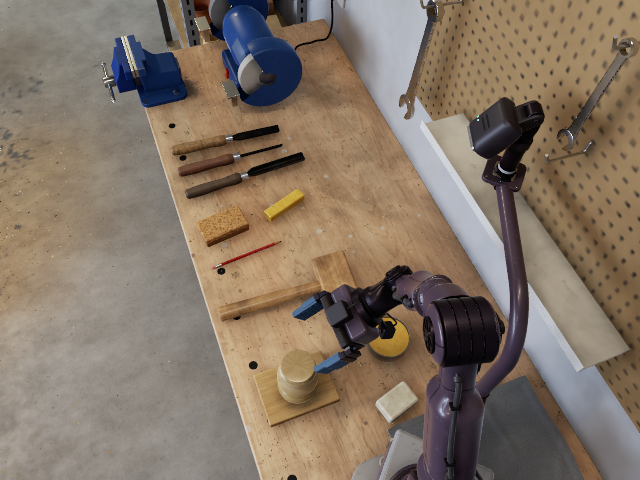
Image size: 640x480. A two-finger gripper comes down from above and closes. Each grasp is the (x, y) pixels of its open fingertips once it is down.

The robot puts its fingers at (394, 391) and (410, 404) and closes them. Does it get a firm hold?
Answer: No

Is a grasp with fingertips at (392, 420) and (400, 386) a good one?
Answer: No

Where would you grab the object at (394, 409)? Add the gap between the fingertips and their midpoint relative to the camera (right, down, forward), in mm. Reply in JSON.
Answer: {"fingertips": [[385, 389], [408, 417]], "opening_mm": 71, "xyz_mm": [156, 332, 1142]}

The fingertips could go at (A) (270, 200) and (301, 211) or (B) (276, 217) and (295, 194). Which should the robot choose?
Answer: A

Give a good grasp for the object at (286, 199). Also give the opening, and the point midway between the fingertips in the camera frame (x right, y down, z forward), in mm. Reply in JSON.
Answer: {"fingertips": [[283, 194], [284, 220]], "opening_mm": 80, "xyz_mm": [-89, -80, 1390]}

